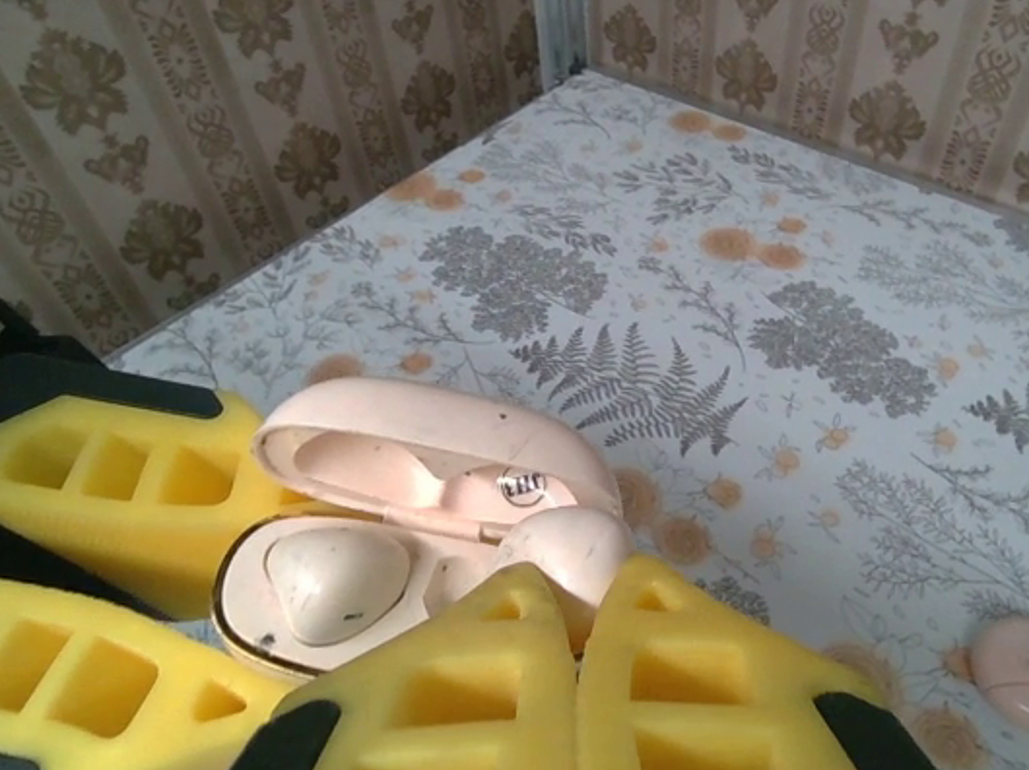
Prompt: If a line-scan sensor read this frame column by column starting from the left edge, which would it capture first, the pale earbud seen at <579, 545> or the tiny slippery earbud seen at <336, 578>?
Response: the tiny slippery earbud

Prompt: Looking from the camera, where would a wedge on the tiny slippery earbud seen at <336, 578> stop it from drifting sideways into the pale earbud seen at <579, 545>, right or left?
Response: right

